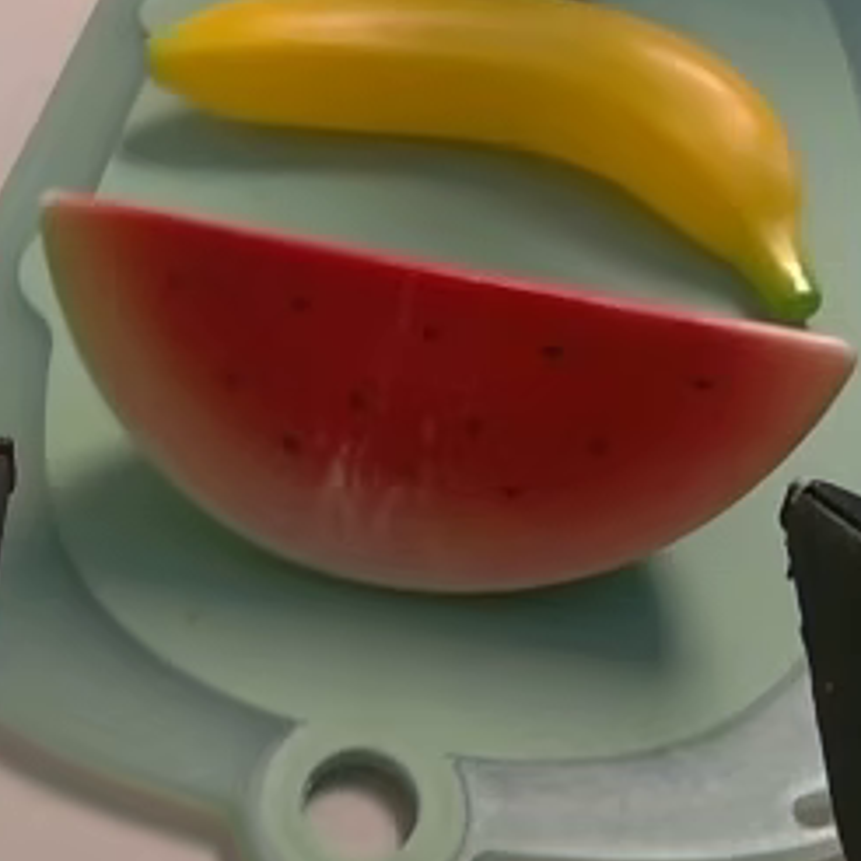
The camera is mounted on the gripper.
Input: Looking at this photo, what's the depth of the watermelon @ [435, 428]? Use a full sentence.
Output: The depth of the watermelon @ [435, 428] is 9.0 in.
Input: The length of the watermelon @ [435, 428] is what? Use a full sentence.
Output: Along its longest axis, the watermelon @ [435, 428] measures 4.4 in.
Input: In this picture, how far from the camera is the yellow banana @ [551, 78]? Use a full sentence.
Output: The yellow banana @ [551, 78] is at a depth of 12.8 in.
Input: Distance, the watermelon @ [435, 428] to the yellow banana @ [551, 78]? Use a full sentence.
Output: Taking depth into account, the watermelon @ [435, 428] and the yellow banana @ [551, 78] are 5.2 in apart.
